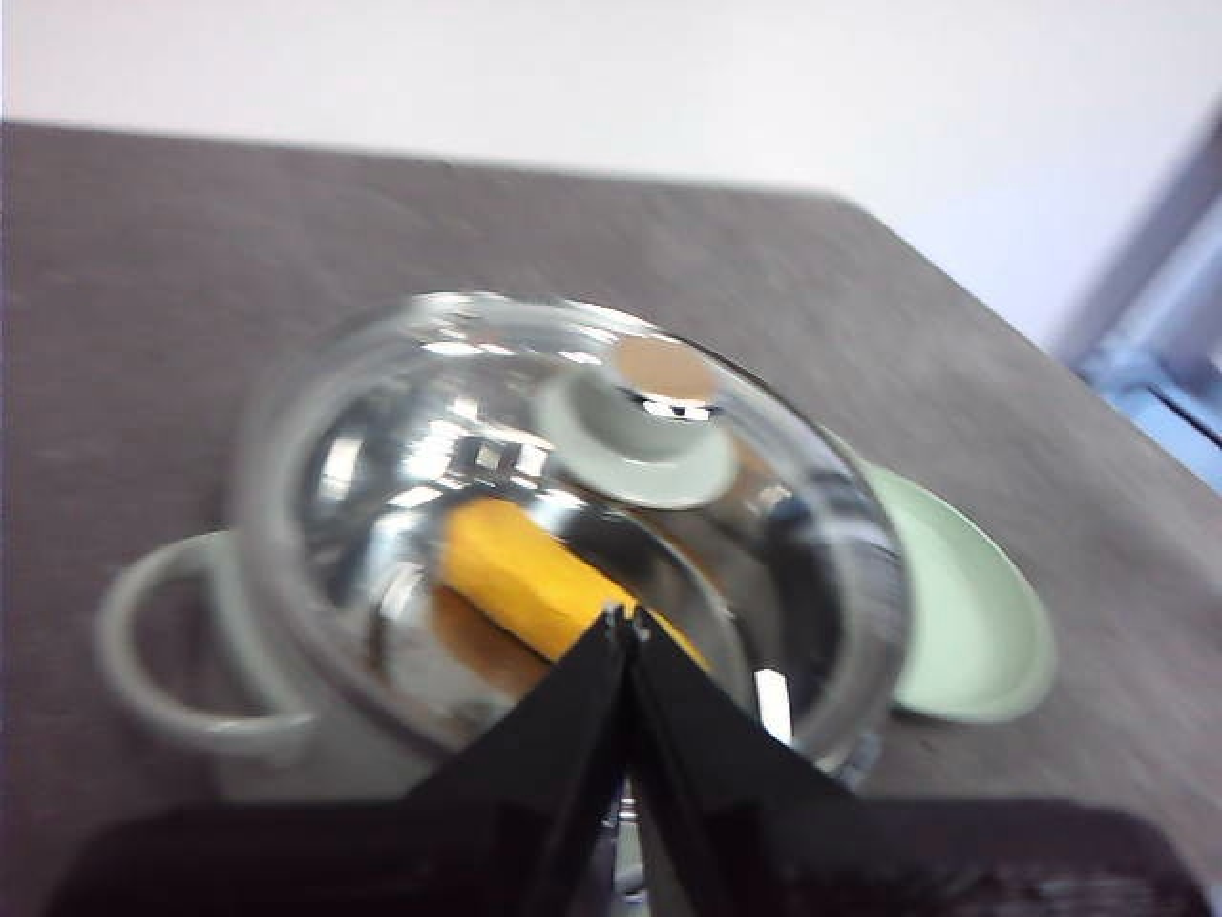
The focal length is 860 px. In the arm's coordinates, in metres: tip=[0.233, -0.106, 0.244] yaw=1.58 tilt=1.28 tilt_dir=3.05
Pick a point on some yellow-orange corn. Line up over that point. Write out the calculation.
Yellow-orange corn: at (526, 574)
Where the gripper would land: below the image
Offset right in the image ~ 0.008 m
Offset up in the image ~ 0.165 m
Image right, in the arm's axes = (cos(yaw), sin(yaw)) = (cos(1.58), sin(1.58)) = (-0.009, 1.000)
Image up, in the arm's axes = (-sin(yaw), cos(yaw)) = (-1.000, -0.009)
Move = offset right * image right + offset up * image up = 0.008 * (-0.009, 1.000) + 0.165 * (-1.000, -0.009) = (-0.165, 0.007) m
New position = tip + move = (0.233, -0.106) + (-0.165, 0.007) = (0.068, -0.099) m
Distance to move = sqrt((-0.165)**2 + 0.007**2) = 0.165 m
Lined up before moving (within 0.02 m)? 0.165 >= 0.02, so no
